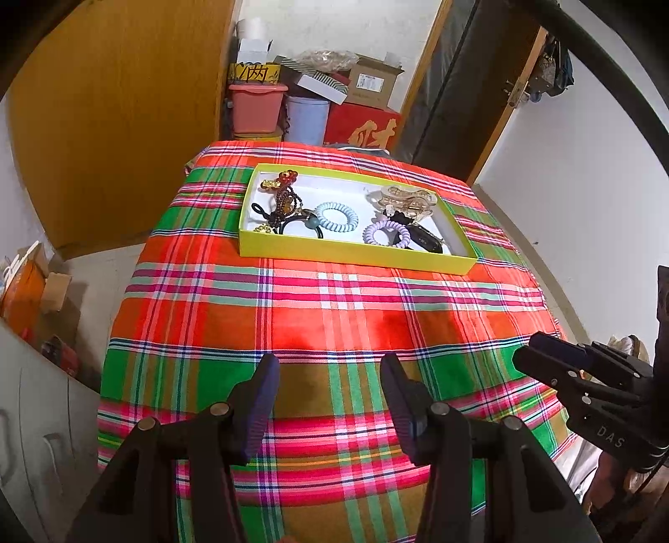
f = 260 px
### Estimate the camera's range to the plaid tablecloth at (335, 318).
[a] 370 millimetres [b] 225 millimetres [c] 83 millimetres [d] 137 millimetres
[b]

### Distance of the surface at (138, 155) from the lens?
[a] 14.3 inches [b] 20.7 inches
[b]

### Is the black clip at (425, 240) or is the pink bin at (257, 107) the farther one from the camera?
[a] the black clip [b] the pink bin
[b]

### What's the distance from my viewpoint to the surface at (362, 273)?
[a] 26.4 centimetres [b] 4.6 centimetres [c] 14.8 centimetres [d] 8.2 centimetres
[a]

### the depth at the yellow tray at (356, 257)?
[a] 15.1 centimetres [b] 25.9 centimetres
[b]

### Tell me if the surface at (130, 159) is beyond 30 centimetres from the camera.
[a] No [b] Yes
[b]

